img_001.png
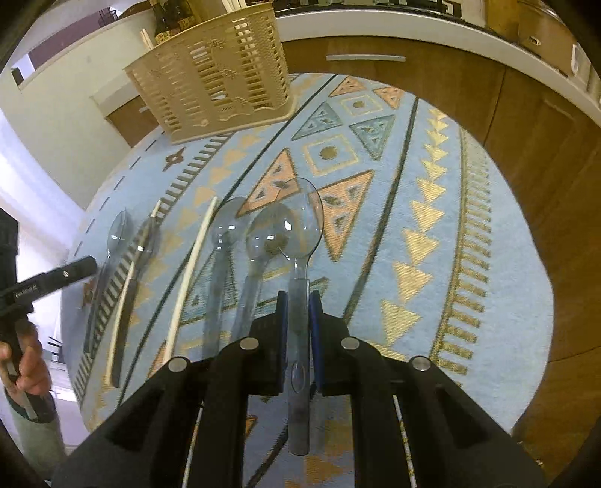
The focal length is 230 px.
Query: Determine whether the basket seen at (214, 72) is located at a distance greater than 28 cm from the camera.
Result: No
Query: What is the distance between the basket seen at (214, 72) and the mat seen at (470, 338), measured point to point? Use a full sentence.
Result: The real-world distance between the basket seen at (214, 72) and the mat seen at (470, 338) is approximately 32.1 cm.
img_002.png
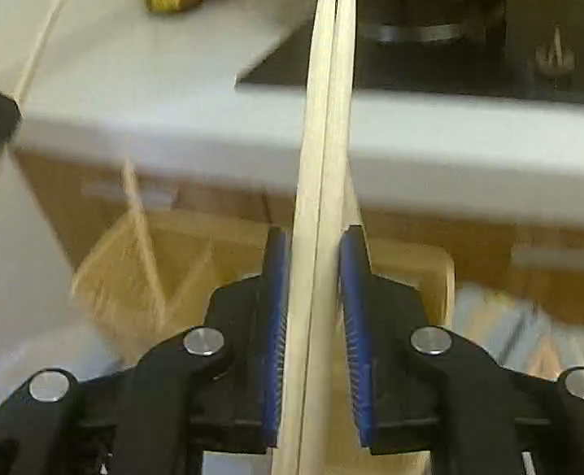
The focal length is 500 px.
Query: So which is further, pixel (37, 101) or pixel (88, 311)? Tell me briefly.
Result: For pixel (37, 101) versus pixel (88, 311), the deeper object is pixel (37, 101).
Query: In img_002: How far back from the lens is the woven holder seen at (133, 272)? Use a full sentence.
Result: The depth of the woven holder seen at (133, 272) is 28.0 cm.
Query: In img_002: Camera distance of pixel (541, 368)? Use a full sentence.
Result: From where the picture was taken, pixel (541, 368) is about 32.4 cm away.
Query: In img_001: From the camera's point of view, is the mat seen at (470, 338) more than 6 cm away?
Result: Yes
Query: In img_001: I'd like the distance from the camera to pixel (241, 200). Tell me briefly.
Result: The distance between the lens and pixel (241, 200) is 19.3 cm.
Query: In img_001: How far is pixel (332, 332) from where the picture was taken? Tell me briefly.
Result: Pixel (332, 332) appears at a camera distance of 8.8 cm.
